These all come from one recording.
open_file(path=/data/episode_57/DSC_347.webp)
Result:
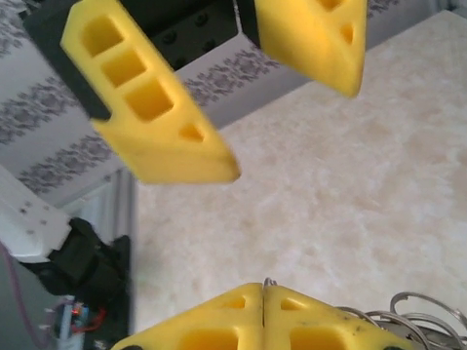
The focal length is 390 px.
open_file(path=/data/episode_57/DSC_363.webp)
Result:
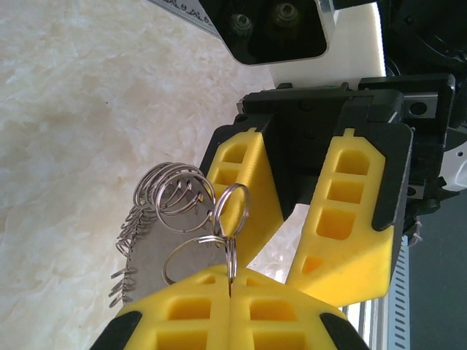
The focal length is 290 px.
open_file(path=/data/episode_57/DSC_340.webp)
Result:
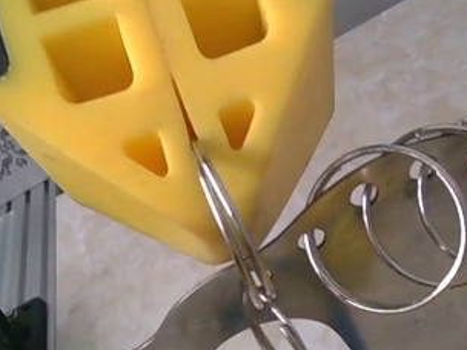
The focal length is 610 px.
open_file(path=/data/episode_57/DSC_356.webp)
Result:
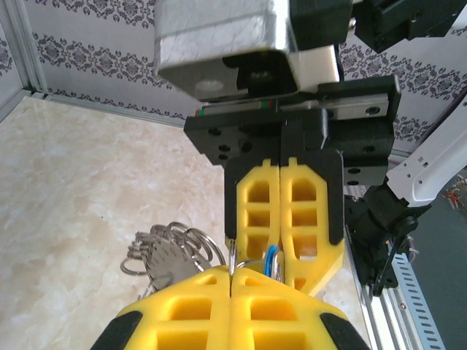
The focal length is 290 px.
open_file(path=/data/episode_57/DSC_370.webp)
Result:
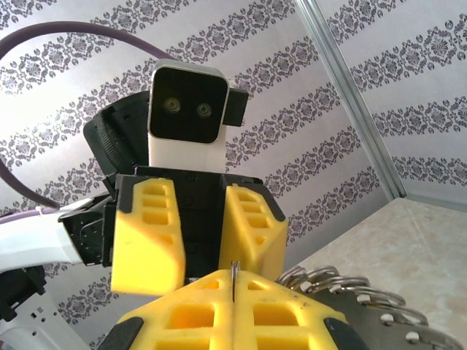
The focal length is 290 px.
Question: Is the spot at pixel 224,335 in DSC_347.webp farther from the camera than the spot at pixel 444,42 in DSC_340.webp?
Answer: no

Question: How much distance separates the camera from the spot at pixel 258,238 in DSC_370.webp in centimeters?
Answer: 12.3 centimetres

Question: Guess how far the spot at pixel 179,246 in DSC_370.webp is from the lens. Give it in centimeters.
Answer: 10.7 centimetres

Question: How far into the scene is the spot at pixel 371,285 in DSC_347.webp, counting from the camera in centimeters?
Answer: 42.4 centimetres

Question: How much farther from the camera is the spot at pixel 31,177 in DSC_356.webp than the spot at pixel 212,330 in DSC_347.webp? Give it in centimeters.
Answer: 42.7 centimetres

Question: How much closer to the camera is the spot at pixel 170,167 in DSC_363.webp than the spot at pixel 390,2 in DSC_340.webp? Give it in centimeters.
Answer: 65.8 centimetres

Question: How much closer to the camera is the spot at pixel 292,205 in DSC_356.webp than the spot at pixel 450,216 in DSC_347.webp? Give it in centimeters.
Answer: 31.0 centimetres

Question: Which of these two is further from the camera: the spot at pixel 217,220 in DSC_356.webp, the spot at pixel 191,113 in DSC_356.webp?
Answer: the spot at pixel 191,113 in DSC_356.webp

